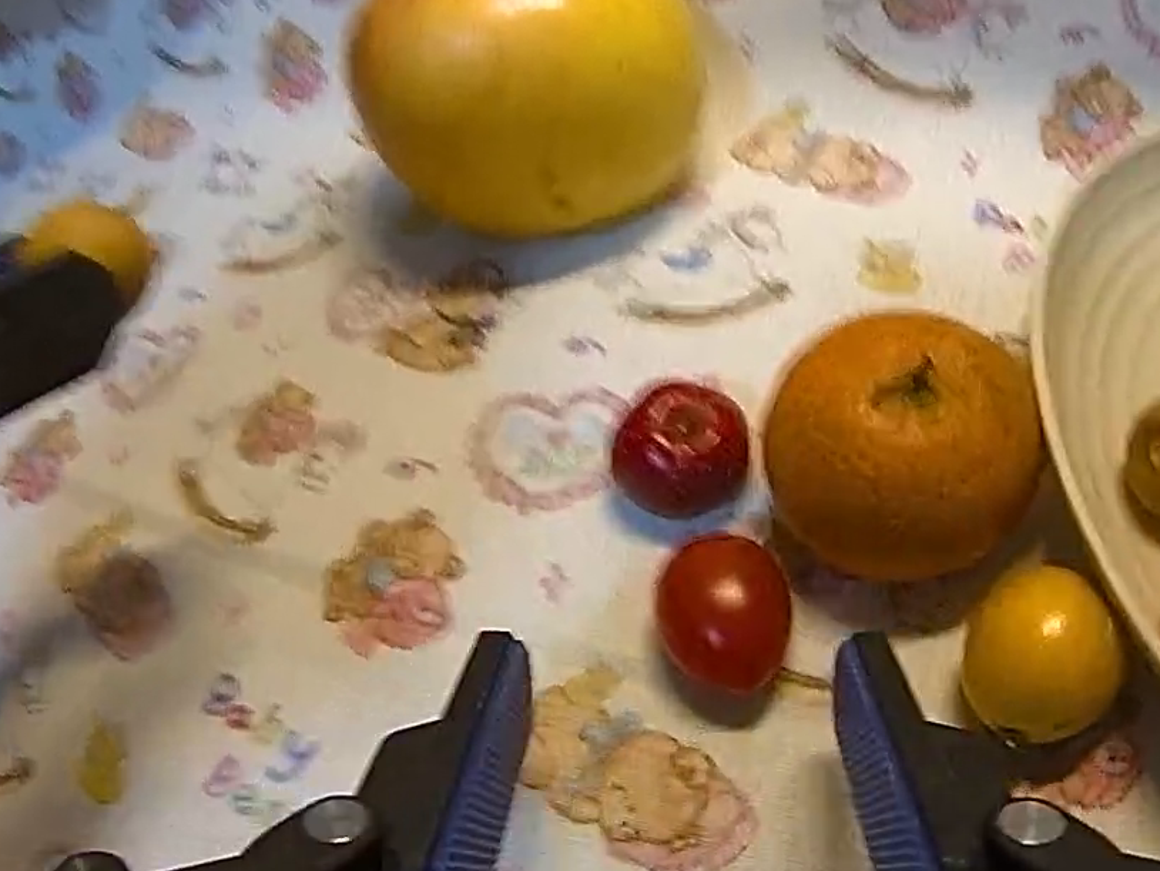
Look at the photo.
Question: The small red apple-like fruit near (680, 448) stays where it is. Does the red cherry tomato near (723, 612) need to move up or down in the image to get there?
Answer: Up.

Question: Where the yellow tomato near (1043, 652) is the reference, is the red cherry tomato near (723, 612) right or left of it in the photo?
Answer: Left.

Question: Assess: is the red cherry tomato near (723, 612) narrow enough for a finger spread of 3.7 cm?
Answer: Yep.

